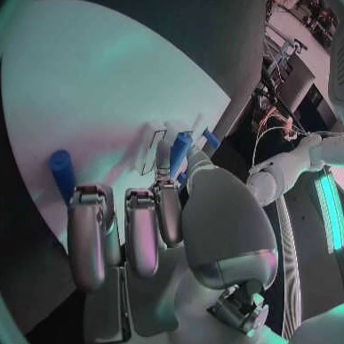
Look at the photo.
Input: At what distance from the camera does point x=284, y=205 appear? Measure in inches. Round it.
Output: 81 in
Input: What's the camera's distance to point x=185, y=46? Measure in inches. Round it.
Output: 3 in
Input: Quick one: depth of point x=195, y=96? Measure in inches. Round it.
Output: 6 in
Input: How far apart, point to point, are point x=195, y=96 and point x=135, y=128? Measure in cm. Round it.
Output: 9 cm
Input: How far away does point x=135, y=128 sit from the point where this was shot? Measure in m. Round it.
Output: 0.11 m
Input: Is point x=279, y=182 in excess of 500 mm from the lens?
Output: no
